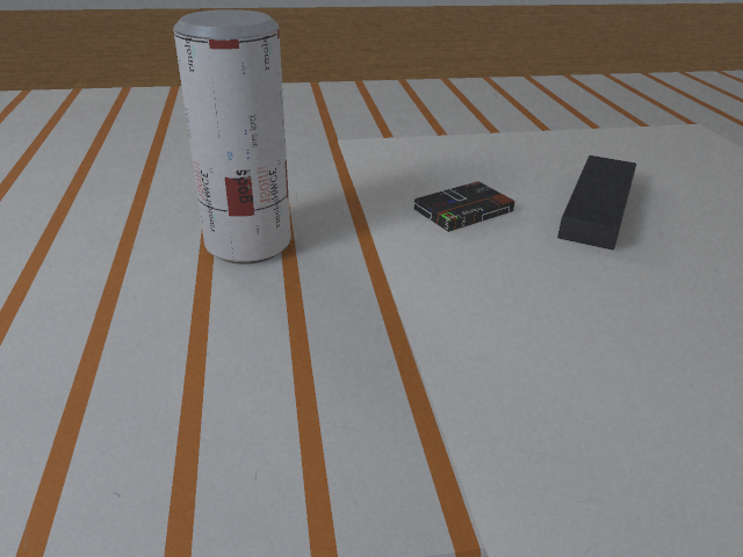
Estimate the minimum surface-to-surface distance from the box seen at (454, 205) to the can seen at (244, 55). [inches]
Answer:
4
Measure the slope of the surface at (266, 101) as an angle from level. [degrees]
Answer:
90
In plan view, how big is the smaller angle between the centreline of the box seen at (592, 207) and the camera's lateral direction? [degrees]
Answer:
66
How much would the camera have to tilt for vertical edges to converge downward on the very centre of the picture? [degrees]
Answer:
57
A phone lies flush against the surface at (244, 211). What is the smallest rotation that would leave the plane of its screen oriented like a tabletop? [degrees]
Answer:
90
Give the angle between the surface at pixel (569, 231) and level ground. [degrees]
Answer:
90
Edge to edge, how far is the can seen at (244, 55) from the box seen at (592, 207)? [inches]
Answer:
7
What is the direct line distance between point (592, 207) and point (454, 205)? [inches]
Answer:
4
